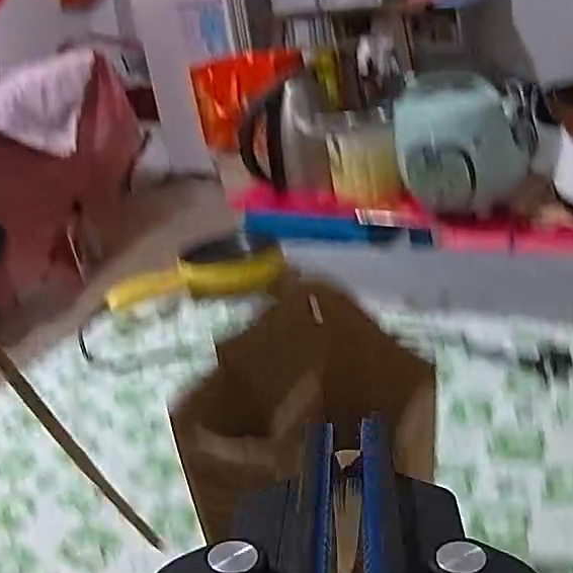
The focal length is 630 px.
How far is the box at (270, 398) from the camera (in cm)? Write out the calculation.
True size ≈ 15.0 cm
Endpoints: (172, 426), (422, 357)
Size in the image = √((422 - 172)² + (426 - 357)²) = 259 px
Distance from the camera = focal length · true size / size in the image = 630 · 15.0 / 259 = 36.5 cm
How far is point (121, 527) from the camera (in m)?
0.427
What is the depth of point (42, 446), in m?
0.523
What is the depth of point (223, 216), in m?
2.422
